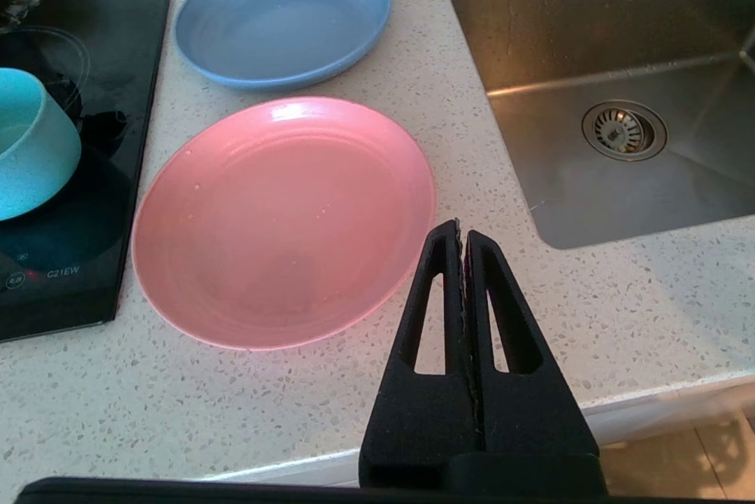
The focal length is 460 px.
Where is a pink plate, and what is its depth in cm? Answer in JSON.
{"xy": [286, 215], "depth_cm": 31.4}
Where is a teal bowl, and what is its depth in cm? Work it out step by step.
Location: (7, 99)
Endpoints: (23, 71), (23, 213)
Apparent size = 213 - 71 = 142 px
Physical size ≈ 10.0 cm
Distance from the camera = focal length × physical size / apparent size = 460 × 10.0 / 142 = 32.4 cm
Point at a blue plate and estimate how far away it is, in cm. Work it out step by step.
Location: (264, 44)
Endpoints: (177, 45), (373, 45)
Apparent size = 373 - 177 = 196 px
Physical size ≈ 16.4 cm
Distance from the camera = focal length × physical size / apparent size = 460 × 16.4 / 196 = 38.5 cm
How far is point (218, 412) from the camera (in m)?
0.25
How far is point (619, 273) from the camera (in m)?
0.29
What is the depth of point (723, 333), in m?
0.27
